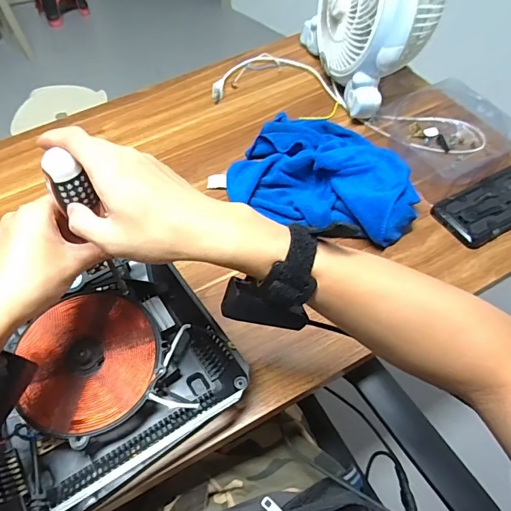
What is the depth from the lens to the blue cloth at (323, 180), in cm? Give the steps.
Opposite edges: (248, 148), (414, 219)
True size across the line of sight ≈ 25.6 cm
Size in pixels = √((414 - 248)² + (219 - 148)²) = 181 px
Focal length ≈ 420 px
Depth = focal length × true size / size in pixels = 420 × 25.6 / 181 = 59.4 cm
